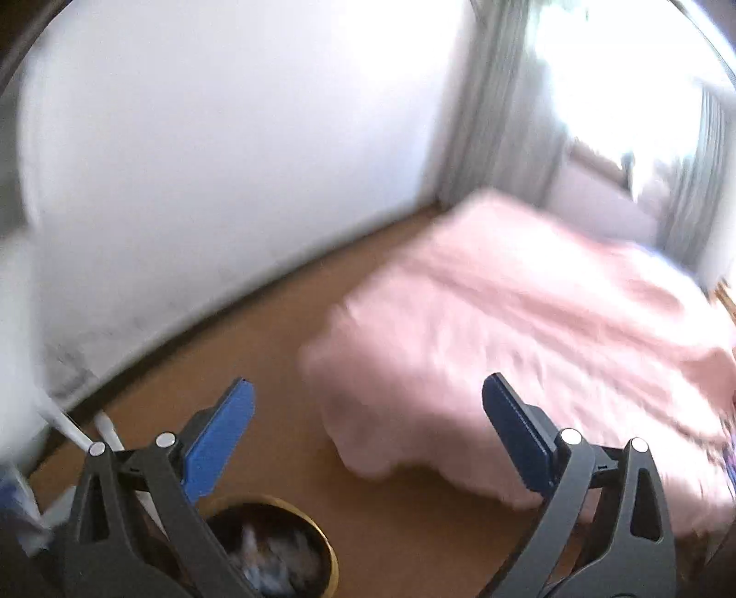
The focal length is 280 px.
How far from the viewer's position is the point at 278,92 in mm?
681

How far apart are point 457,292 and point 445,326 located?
144mm

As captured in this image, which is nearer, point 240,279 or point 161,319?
point 161,319

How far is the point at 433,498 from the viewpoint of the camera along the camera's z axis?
2.009ft

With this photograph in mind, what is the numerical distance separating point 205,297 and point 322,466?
66.2 cm

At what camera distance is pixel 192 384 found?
2.466 ft

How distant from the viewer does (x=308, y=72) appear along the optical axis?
0.718 m

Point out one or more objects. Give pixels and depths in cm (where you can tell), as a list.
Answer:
- bright window (621, 69)
- white wall (207, 161): 62.9 cm
- bin (329, 552)
- pink cloth (529, 345): 52.1 cm

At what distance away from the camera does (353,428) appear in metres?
0.429

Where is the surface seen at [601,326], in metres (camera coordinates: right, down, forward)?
(0.694, 0.068, 0.629)

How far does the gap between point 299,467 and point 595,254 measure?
1663 millimetres

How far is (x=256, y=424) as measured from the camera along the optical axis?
710mm

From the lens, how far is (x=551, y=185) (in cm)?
185.1

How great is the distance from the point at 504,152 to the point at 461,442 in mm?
2426

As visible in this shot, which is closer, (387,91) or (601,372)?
(601,372)

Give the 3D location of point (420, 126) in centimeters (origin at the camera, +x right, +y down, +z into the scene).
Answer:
(34.2, -116.4, 158.4)

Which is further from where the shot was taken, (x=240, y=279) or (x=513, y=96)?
(x=513, y=96)

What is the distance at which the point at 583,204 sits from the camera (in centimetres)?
173.5
